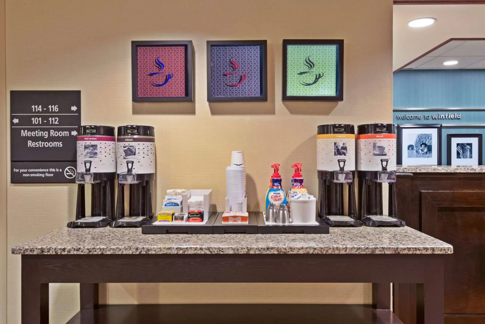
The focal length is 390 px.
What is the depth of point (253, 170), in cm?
230.0
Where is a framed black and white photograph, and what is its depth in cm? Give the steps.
Pixel: (419, 144)
Endpoints: (397, 145), (440, 143)
Apparent size = sqrt((440 - 397)**2 + (145 - 143)**2) = 43 px
True size ~ 53.6 cm
Depth = focal length * true size / apparent size = 390 * 53.6 / 43 = 486.1 cm
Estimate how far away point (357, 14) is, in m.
2.28
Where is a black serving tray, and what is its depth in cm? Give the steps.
Pixel: (179, 228)
Endpoints: (141, 231), (213, 224)
Apparent size = sqrt((213 - 141)**2 + (231 - 224)**2) = 72 px
True size ~ 35.4 cm
Depth = focal length * true size / apparent size = 390 * 35.4 / 72 = 191.8 cm
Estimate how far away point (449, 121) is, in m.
4.91
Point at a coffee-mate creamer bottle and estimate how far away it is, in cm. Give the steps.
Pixel: (275, 189)
Endpoints: (276, 163), (276, 206)
Apparent size = 206 - 163 = 43 px
True size ~ 22.5 cm
Depth = focal length * true size / apparent size = 390 * 22.5 / 43 = 204.1 cm
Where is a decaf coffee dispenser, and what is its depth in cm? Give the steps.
Pixel: (376, 173)
Endpoints: (374, 124), (378, 225)
Apparent size = sqrt((378 - 374)**2 + (225 - 124)**2) = 101 px
True size ~ 54.3 cm
Depth = focal length * true size / apparent size = 390 * 54.3 / 101 = 209.7 cm
